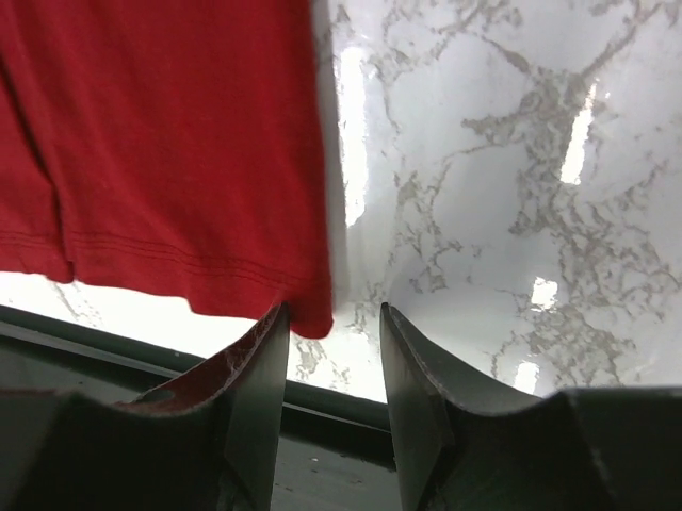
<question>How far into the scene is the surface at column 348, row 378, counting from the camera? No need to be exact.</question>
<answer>The depth is 17 centimeters.</answer>
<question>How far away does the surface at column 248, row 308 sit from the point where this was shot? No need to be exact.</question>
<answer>About 17 centimeters from the camera.</answer>
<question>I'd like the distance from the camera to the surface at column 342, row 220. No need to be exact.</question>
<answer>The depth is 14 centimeters.</answer>
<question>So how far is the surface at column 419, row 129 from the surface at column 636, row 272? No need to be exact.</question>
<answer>About 7 centimeters.</answer>
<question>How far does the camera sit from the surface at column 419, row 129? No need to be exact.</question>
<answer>Depth: 12 centimeters.</answer>
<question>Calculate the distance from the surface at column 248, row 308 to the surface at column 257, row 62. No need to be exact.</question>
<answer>Straight line: 9 centimeters.</answer>
